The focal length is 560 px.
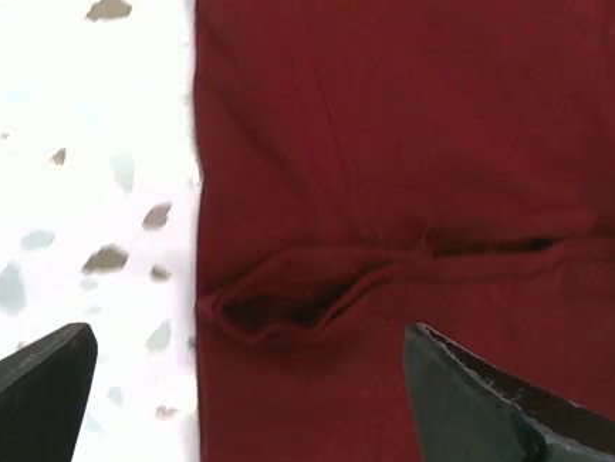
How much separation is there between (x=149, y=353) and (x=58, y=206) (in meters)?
0.07

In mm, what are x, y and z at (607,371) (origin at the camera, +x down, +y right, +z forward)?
(72, 153, 288)

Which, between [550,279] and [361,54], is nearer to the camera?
[361,54]

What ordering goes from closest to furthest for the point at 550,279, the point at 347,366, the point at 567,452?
1. the point at 567,452
2. the point at 347,366
3. the point at 550,279

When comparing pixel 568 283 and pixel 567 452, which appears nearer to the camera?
pixel 567 452

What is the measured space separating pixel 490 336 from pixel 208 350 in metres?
0.13

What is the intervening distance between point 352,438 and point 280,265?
3.47 inches

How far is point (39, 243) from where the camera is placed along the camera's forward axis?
9.05 inches

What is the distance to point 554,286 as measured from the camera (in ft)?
0.91

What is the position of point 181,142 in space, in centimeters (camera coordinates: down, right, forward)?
(-3.9, -5.6, 24.2)

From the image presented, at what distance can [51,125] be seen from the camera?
0.750ft

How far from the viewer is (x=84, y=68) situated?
231 mm

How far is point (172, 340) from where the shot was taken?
0.25 m

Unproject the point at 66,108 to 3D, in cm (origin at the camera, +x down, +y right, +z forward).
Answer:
(-5.2, -10.2, 23.0)

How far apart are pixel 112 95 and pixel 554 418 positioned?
0.21m

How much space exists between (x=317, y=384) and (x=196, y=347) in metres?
0.06

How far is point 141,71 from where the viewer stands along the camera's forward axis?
23.7cm

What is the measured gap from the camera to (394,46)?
0.25m

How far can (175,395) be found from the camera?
0.25 m

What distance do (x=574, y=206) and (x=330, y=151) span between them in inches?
5.04

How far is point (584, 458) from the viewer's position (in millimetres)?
65

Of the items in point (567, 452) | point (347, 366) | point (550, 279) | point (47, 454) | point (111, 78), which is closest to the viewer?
point (567, 452)

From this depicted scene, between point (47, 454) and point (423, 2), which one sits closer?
point (47, 454)
